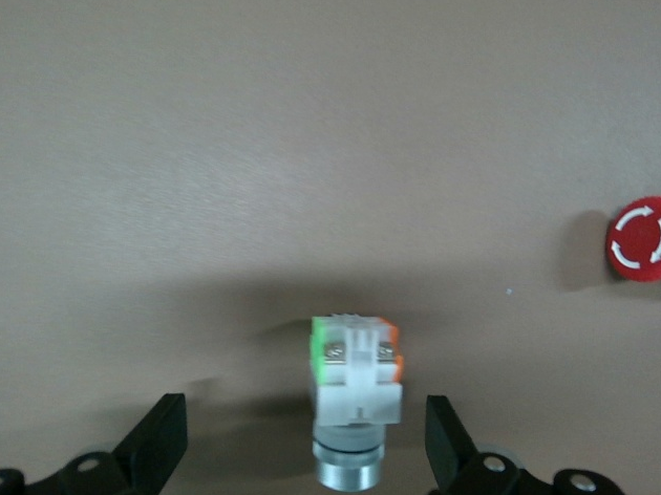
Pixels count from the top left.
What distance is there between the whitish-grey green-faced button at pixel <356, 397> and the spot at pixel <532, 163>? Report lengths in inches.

5.3 inches

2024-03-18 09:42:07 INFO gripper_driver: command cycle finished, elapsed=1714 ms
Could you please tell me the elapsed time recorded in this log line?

The recorded elapsed time is 1714 ms.

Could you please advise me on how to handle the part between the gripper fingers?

Grip its sides gently and evenly

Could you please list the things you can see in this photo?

Switch-like part, red knob, two black gripper fingers

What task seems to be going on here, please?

Possibly picking up a part

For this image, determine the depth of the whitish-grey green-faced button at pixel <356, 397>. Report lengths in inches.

5.5 inches

